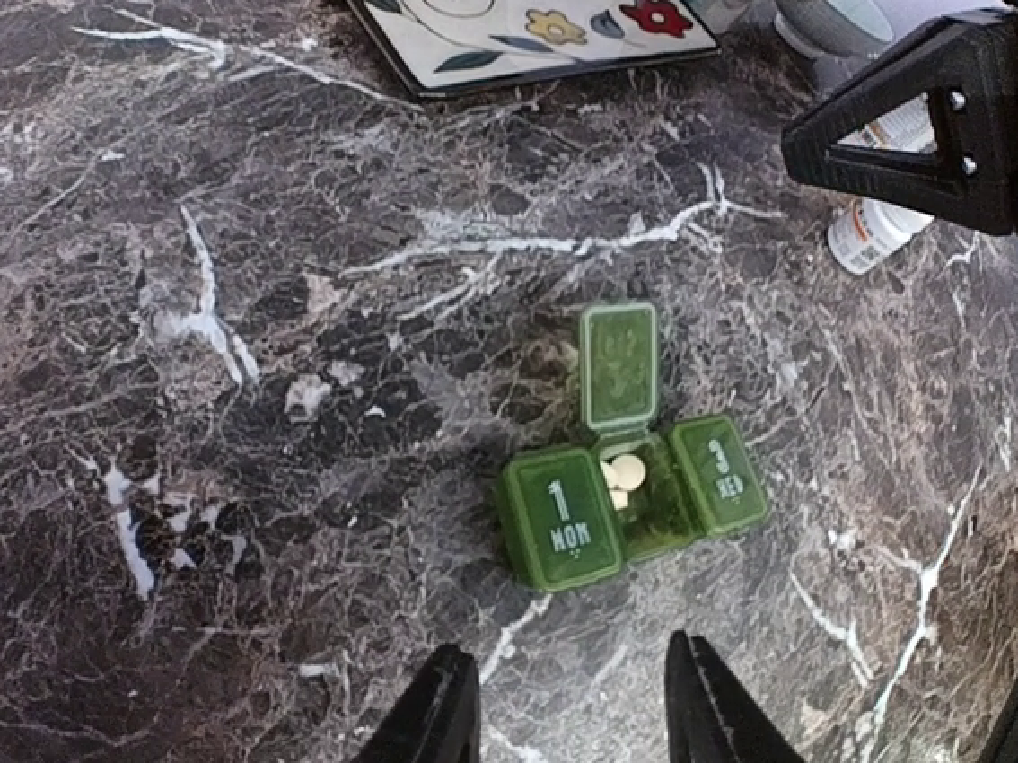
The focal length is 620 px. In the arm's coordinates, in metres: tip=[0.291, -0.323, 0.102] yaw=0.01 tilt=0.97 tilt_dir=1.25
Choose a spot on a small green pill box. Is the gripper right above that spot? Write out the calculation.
Small green pill box: pixel (568, 539)
Where the gripper would land: (446, 651)
Gap right in the image ≈ 0.027 m
Gap up in the image ≈ 0.033 m
Image right, in the arm's axes = (cos(yaw), sin(yaw)) = (cos(0.01), sin(0.01)) = (1.000, 0.010)
Image up, in the arm's axes = (-sin(yaw), cos(yaw)) = (-0.010, 1.000)
Move = gap right × image right + gap up × image up = 0.027 × (1.000, 0.010) + 0.033 × (-0.010, 1.000) = (0.027, 0.033) m
Goal = tip + move = (0.291, -0.323) + (0.027, 0.033) = (0.318, -0.290) m
Length of the move = √(0.027² + 0.033²) = 0.043 m
Lined up (within 0.02 m)? 0.043 ≥ 0.02, so no
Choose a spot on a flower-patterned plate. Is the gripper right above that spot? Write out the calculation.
Flower-patterned plate: pixel (564, 0)
Where the gripper would land: (446, 651)
Gap right in the image ≈ 0.035 m
Gap up in the image ≈ 0.311 m
Image right, in the arm's axes = (cos(yaw), sin(yaw)) = (cos(0.01), sin(0.01)) = (1.000, 0.010)
Image up, in the arm's axes = (-sin(yaw), cos(yaw)) = (-0.010, 1.000)
Move = gap right × image right + gap up × image up = 0.035 × (1.000, 0.010) + 0.311 × (-0.010, 1.000) = (0.032, 0.311) m
Goal = tip + move = (0.291, -0.323) + (0.032, 0.311) = (0.323, -0.012) m
Length of the move = √(0.032² + 0.311²) = 0.313 m
Lined up (within 0.02 m)? 0.313 ≥ 0.02, so no
